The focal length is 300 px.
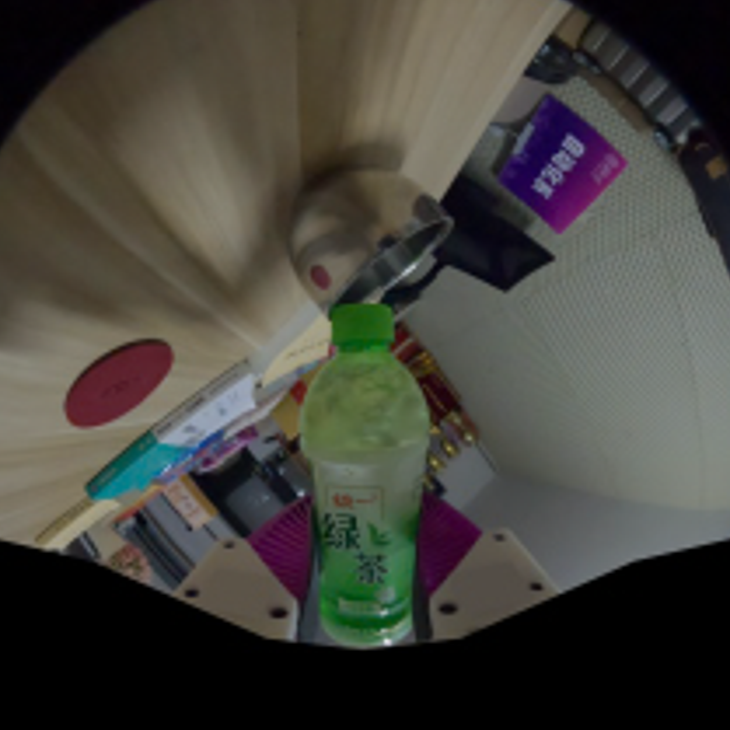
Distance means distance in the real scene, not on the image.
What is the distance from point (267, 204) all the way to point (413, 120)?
0.11 meters

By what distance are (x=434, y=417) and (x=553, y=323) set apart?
2021 millimetres

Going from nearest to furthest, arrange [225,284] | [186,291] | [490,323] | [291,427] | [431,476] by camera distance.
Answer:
[186,291]
[225,284]
[291,427]
[490,323]
[431,476]

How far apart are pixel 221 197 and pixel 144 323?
8.6cm

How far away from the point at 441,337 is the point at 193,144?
2.75m

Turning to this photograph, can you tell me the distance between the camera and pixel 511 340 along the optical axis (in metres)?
1.92

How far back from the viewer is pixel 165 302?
144mm

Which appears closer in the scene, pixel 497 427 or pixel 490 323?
pixel 490 323

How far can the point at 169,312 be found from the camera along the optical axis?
155 millimetres

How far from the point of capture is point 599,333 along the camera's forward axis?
3.986 ft

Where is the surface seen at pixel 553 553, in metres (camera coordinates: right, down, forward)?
(1.589, 1.572, 1.797)

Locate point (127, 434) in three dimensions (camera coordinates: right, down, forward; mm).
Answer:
(-235, 67, 226)

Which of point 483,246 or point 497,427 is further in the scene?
point 497,427

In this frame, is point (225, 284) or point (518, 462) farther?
point (518, 462)

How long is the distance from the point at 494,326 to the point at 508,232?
3.248 feet

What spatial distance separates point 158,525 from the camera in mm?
2821

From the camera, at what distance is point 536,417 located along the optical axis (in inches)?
85.14

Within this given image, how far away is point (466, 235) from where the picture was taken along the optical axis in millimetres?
1283

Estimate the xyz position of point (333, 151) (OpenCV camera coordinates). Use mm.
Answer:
(-17, -115, 134)

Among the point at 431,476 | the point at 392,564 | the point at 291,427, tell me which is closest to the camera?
the point at 392,564

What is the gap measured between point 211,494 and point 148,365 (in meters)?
3.66

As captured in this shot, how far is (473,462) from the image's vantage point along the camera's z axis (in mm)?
3462

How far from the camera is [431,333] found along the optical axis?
284.3 centimetres
